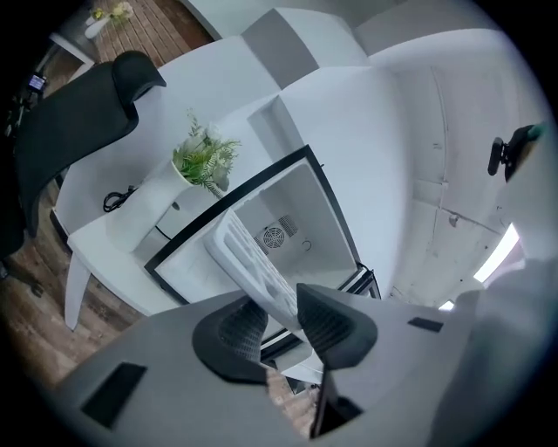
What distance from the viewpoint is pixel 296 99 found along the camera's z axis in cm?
50.9

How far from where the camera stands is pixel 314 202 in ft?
1.098

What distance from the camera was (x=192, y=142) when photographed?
7.69 inches

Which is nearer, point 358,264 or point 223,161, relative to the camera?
point 223,161

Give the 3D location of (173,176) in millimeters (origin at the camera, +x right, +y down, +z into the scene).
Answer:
(-190, -80, 191)

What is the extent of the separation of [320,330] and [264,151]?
2.526 ft

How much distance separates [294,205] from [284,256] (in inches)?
8.04

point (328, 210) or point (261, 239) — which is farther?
point (261, 239)

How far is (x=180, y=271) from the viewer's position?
0.251 meters

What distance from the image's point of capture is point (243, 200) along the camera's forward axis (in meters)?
0.238

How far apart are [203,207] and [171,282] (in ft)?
1.589

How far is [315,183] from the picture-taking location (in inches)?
11.08

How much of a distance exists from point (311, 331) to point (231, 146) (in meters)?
0.300

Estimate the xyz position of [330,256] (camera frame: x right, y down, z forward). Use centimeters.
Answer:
(18.7, 12.8, 45.6)

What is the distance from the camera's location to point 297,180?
328 mm

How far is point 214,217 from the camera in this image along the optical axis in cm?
22.5

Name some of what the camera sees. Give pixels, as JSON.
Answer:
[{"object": "shelf", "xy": [248, 257]}]
